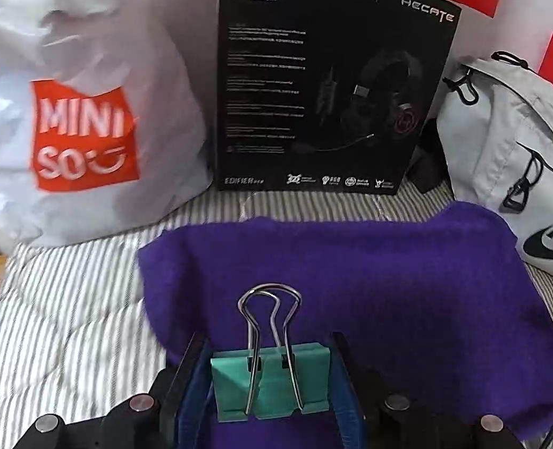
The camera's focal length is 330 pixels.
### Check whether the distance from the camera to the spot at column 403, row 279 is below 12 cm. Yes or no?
No

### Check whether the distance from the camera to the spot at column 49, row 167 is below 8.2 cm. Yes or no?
No

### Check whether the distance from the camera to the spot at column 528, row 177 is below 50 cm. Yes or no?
Yes

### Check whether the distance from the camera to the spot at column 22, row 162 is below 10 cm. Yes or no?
No

